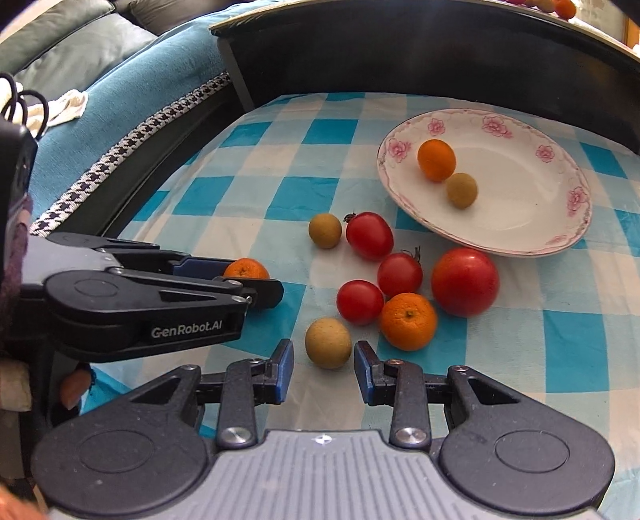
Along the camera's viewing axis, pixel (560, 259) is 0.171 m out.
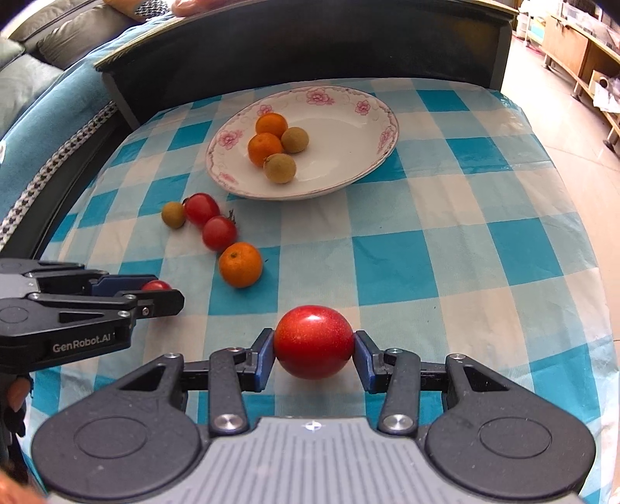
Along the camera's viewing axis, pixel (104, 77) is 0.320 m out.
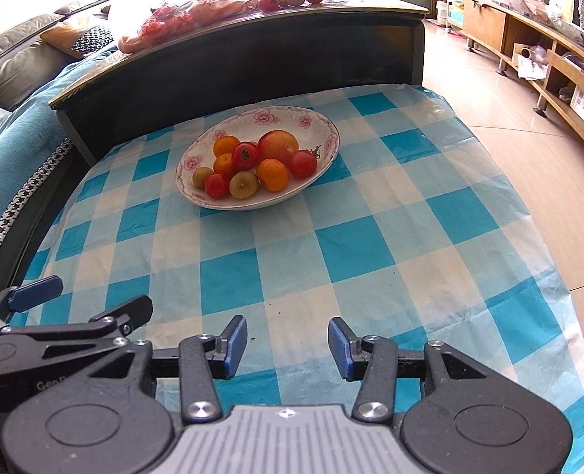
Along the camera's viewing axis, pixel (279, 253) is 0.257 m out.
